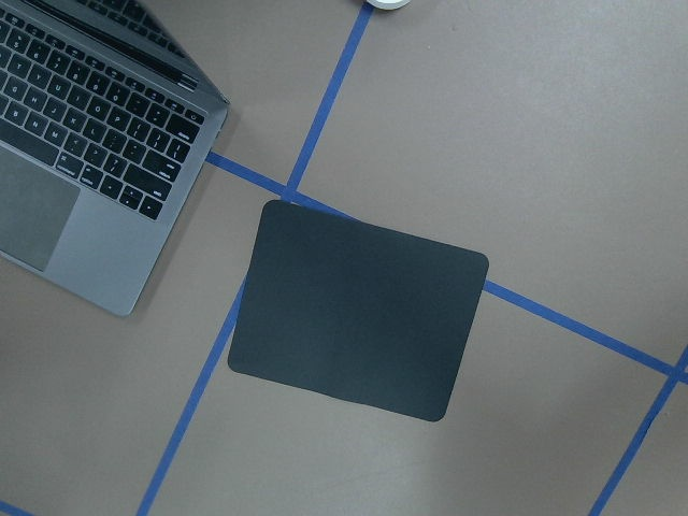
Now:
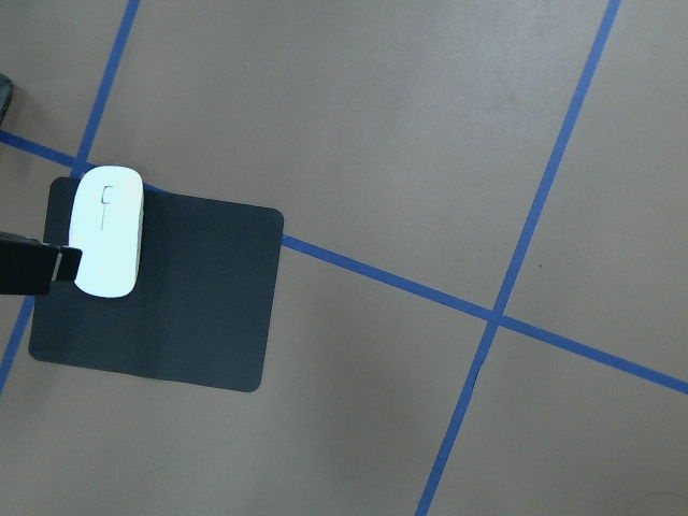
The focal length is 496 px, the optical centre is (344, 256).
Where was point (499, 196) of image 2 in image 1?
out of view
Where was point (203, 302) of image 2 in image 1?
[398, 335]
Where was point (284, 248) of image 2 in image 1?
[483, 291]
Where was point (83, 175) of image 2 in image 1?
[293, 202]
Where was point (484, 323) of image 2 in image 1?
[665, 377]
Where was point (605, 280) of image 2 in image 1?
out of view
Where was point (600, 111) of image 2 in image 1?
out of view
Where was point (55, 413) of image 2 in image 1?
[248, 423]
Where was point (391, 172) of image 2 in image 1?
[598, 226]
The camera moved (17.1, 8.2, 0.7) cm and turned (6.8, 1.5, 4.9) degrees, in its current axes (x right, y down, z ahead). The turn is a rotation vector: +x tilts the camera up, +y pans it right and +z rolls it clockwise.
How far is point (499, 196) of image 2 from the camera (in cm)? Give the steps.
Same point in image 1: out of view, so can't triangulate
Depth by eye ≈ 44.2 cm
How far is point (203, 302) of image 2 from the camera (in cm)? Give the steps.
Same point in image 1: (398, 335)
Lens distortion: small
Corrected for the turn = (398, 335) rotated by (-6.8, -1.5, -4.9) degrees = (395, 392)
Disparity in x = 395 − 203 = 192 px
Pixels from centre = 395 − 344 = 51 px
Depth = (focal length × move right − pixels from centre × move ahead) / disparity = (496 × 17.1 − 51 × 0.7) / 192 = (8481.6 − 35.7) / 192 = 8445.9 / 192 = 44.0 cm
